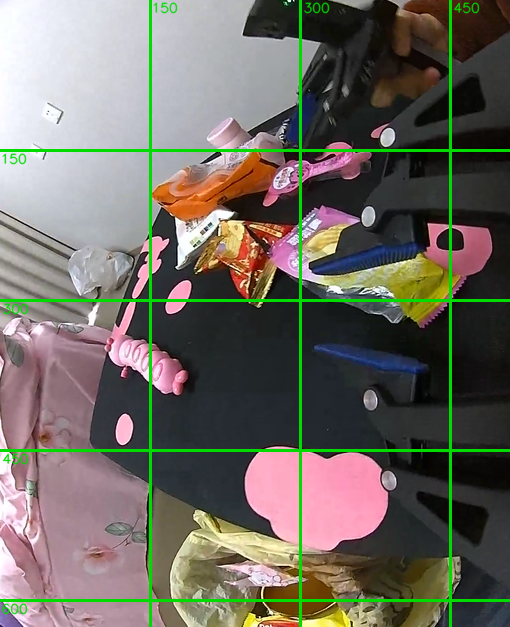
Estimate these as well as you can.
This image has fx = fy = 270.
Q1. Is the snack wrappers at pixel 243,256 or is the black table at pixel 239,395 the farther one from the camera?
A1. the snack wrappers

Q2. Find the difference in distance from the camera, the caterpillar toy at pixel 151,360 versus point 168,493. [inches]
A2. 1.9in

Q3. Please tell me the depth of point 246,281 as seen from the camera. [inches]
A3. 8.3in

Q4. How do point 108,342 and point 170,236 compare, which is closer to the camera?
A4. point 108,342

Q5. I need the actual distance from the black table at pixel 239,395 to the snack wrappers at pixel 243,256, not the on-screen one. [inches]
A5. 4.3in

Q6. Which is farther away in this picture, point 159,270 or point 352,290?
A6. point 159,270

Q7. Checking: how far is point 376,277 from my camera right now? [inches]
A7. 4.9in

